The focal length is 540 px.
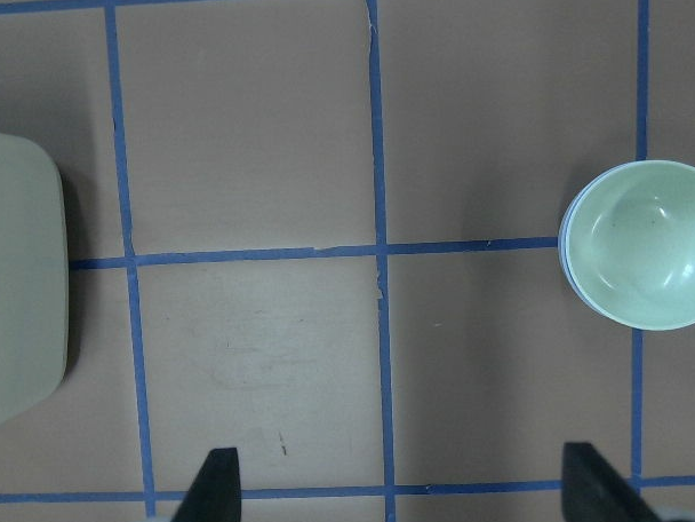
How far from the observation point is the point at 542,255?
50.1 cm

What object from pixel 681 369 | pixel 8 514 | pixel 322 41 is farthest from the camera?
pixel 8 514

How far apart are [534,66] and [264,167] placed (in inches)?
10.22

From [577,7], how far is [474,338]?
0.311 m

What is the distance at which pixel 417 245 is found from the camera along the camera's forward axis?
0.504 meters

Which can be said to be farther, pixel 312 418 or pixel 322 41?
pixel 312 418

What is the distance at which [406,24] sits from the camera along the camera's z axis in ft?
1.549

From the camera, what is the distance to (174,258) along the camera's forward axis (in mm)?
518

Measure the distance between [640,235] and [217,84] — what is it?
0.413 m

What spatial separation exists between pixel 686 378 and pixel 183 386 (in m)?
0.497

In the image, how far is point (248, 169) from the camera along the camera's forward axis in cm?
50.1

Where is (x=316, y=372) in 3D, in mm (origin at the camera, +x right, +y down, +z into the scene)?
(-31, 110, 529)

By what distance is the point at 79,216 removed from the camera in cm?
51.6

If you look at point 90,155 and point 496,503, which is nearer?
point 90,155

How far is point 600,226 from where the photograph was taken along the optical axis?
0.487 m

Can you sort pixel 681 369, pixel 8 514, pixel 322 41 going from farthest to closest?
pixel 8 514, pixel 681 369, pixel 322 41

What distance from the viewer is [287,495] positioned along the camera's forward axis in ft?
1.805

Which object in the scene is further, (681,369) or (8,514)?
(8,514)

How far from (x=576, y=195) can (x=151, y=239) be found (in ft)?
1.321

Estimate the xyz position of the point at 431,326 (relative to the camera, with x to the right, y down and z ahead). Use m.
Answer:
(0.081, 0.064, 0.515)

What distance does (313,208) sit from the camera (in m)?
0.503

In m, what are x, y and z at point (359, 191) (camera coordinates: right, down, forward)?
(0.011, -0.064, 0.499)

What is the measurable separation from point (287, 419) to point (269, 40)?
0.361 metres
